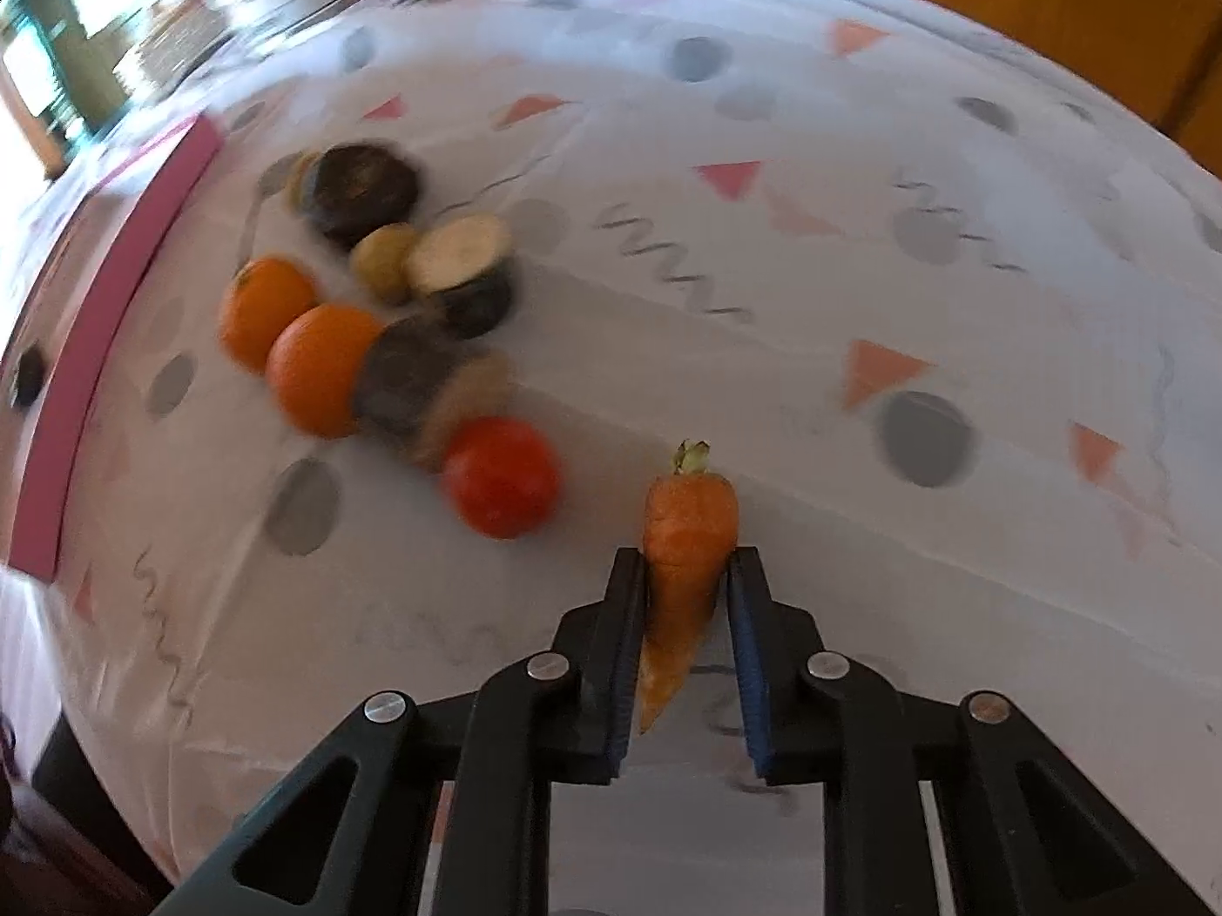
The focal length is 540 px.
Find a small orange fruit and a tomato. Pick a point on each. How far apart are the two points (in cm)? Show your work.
Small orange fruit: pixel (316, 357), depth ≈ 11.6 cm
Tomato: pixel (501, 479), depth ≈ 11.8 cm
Gap in the image plane ≈ 6.2 cm
Depth gap = 11.8 − 11.6 = 0.2 cm
Straight-line distance = √(gap in the image plane² + depth gap²) = √(6.2² + 0.2²) = 6.2 cm
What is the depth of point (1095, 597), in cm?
12.4
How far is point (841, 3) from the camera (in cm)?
23.5
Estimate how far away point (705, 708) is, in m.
0.12
